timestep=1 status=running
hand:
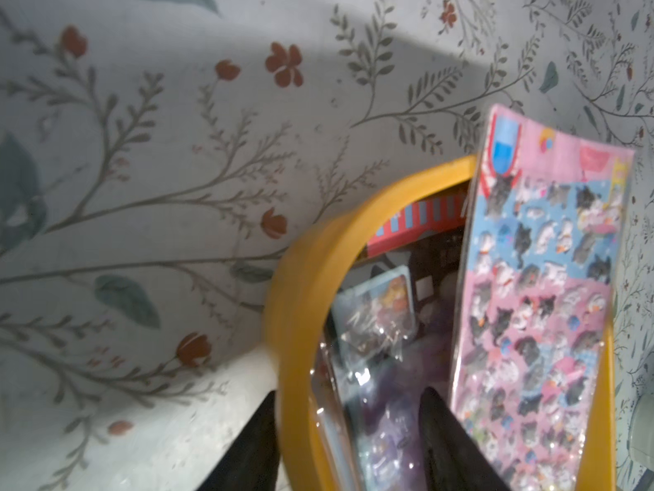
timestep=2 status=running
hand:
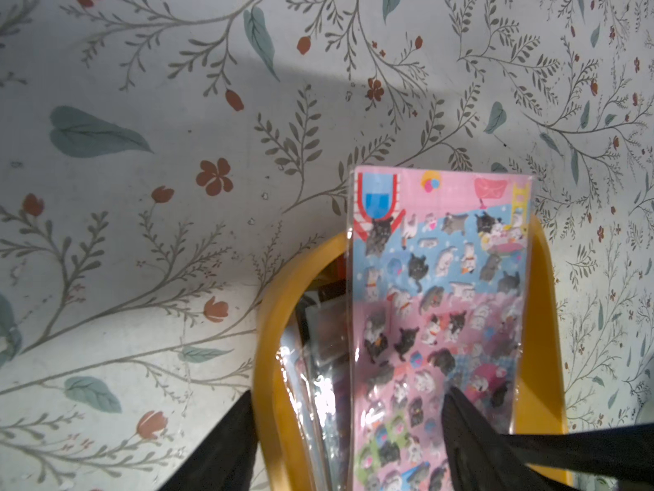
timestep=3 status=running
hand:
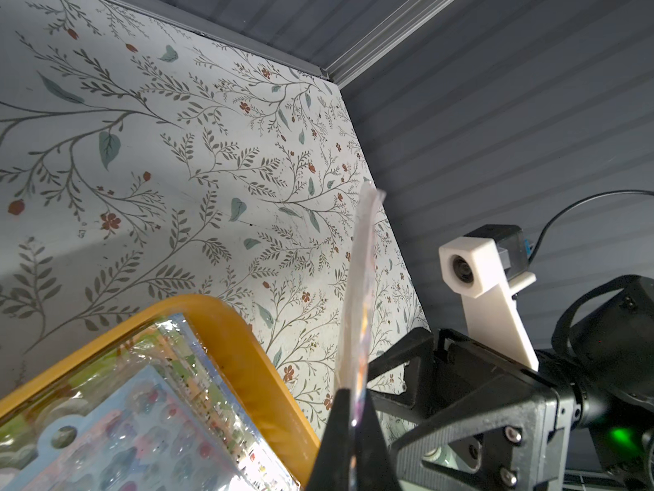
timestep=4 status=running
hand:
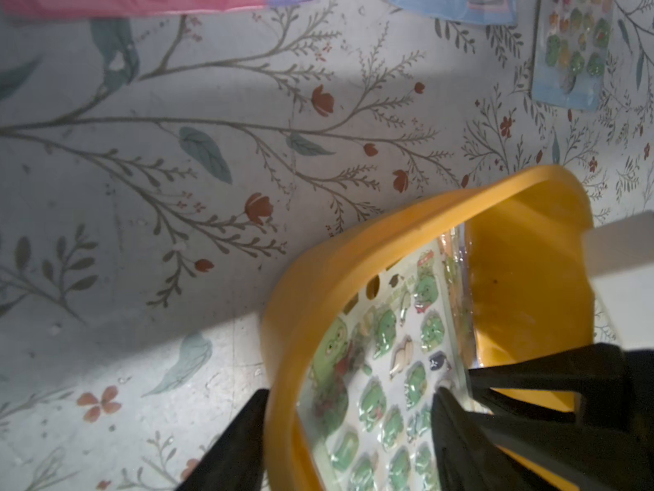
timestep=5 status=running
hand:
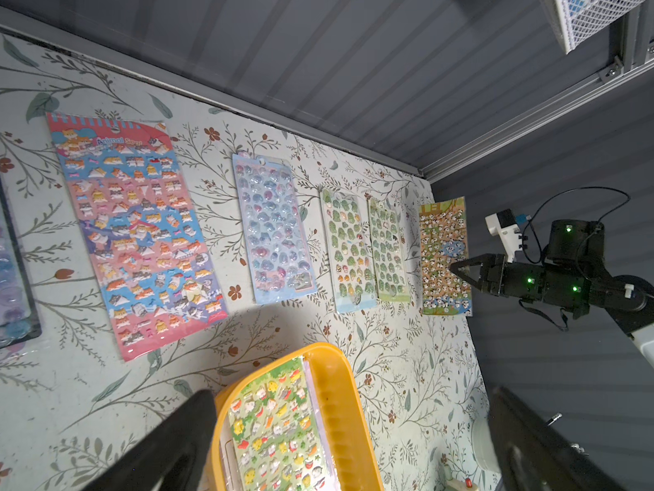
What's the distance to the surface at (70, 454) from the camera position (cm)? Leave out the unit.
22.5
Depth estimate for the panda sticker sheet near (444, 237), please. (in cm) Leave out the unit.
54.6
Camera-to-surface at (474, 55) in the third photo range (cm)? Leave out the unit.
49.9
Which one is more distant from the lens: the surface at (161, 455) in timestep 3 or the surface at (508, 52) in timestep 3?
surface at (508, 52) in timestep 3
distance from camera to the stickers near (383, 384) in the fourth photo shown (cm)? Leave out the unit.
11.8
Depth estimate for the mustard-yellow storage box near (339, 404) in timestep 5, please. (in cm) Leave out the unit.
33.4
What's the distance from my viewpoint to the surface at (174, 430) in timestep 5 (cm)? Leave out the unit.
7.9
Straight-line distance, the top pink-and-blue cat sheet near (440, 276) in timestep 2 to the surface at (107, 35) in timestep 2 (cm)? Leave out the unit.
16.2
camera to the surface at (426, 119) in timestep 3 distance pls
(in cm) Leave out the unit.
57.2
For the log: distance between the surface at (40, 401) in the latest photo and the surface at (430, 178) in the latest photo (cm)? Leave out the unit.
82.6
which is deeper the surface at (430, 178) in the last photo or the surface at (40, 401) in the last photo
surface at (430, 178) in the last photo
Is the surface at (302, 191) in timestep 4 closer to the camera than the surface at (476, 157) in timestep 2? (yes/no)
yes
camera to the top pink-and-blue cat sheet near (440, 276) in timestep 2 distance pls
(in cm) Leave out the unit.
10.5
